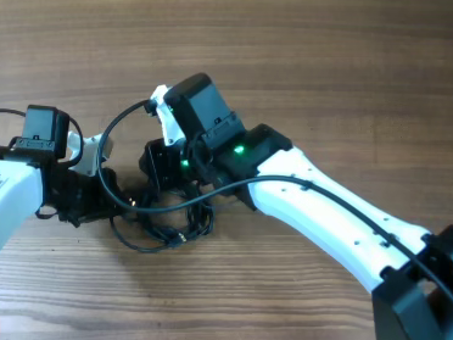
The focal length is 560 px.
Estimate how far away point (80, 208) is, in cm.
78.7
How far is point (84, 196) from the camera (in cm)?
77.8
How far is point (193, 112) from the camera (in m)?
0.621
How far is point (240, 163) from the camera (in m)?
0.574
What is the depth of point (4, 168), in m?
0.612
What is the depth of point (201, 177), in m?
0.697
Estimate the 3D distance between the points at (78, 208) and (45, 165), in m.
0.141
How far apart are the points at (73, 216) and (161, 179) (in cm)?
16.7
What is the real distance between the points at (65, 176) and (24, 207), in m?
0.150
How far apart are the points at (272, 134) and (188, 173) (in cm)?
15.3
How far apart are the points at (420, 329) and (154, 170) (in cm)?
38.7
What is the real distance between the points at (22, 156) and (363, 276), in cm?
39.5
